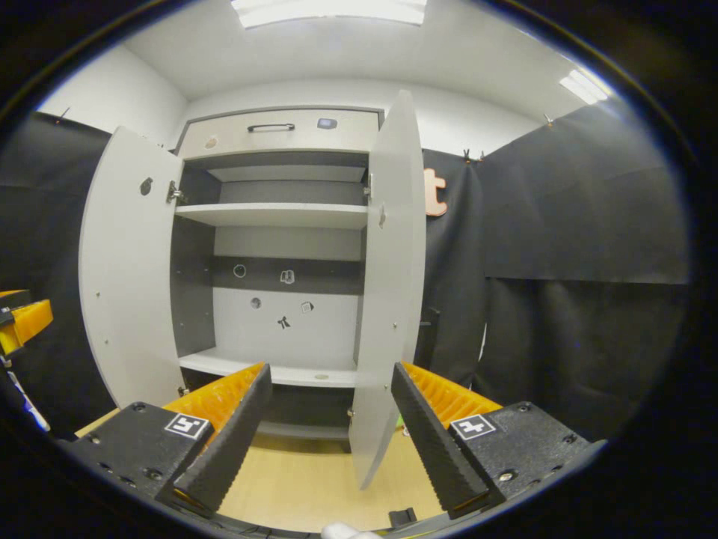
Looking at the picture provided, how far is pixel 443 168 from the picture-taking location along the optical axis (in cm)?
118.3

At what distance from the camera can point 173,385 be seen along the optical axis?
0.432 metres

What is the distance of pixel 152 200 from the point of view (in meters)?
0.368

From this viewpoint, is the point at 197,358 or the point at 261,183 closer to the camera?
the point at 197,358

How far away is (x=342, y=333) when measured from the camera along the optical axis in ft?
2.691

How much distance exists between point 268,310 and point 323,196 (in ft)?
1.586

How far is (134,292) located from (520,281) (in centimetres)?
136.9

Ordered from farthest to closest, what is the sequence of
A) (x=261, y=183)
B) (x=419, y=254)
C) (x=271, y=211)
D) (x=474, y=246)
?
(x=474, y=246) > (x=261, y=183) > (x=271, y=211) > (x=419, y=254)

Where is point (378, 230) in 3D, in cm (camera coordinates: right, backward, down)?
(3.3, -39.4, -7.3)

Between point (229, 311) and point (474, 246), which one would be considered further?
point (474, 246)

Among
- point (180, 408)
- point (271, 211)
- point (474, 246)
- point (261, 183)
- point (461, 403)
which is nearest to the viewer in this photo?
point (180, 408)

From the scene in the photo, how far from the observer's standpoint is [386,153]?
13.29 inches

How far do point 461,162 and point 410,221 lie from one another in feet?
4.260

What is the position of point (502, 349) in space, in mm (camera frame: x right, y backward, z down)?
(733, -987, 443)

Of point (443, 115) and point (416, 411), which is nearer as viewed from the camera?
point (416, 411)

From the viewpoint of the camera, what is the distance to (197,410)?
72 millimetres

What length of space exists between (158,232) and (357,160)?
21.00 inches

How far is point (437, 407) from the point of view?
3.71 inches

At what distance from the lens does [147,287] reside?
385mm

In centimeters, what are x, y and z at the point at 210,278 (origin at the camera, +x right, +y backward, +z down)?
(-51.2, -71.6, 3.5)

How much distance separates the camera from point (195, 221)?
0.581 meters

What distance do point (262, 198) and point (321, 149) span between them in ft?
1.169

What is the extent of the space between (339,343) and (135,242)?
727mm
